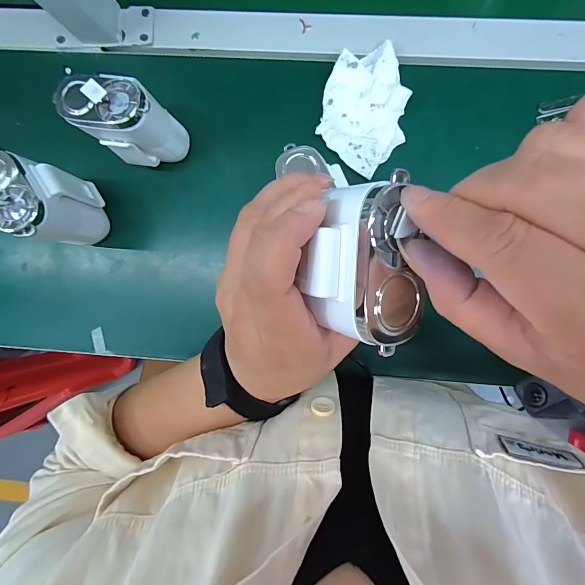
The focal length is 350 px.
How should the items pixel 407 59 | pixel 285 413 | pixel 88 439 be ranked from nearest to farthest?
pixel 285 413, pixel 88 439, pixel 407 59

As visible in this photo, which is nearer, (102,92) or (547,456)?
(547,456)

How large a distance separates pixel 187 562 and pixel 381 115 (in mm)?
333

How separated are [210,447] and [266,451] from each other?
32mm

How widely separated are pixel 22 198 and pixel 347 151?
0.854ft

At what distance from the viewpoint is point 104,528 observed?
20.7 centimetres

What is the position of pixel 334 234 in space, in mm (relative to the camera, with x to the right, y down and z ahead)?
(18, -24, 137)

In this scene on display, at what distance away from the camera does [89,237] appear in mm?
341

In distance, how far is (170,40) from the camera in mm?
348

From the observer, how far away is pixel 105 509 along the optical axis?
0.715 feet

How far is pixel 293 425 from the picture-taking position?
21.7cm

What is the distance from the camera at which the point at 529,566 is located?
0.149 meters

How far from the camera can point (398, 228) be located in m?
0.130

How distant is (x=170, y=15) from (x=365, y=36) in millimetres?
190

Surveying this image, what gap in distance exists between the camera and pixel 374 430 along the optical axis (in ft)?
0.676

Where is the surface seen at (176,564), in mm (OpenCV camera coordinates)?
(-50, 123, 178)

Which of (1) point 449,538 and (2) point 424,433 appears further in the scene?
(2) point 424,433

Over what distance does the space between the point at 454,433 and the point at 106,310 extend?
0.326 m

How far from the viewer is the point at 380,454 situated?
0.193 metres

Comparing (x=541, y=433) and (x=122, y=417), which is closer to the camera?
(x=541, y=433)

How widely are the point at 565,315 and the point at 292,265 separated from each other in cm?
8.9

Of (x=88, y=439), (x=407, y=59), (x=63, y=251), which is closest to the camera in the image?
(x=88, y=439)

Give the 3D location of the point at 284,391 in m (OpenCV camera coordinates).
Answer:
(-0.001, 0.061, 0.228)
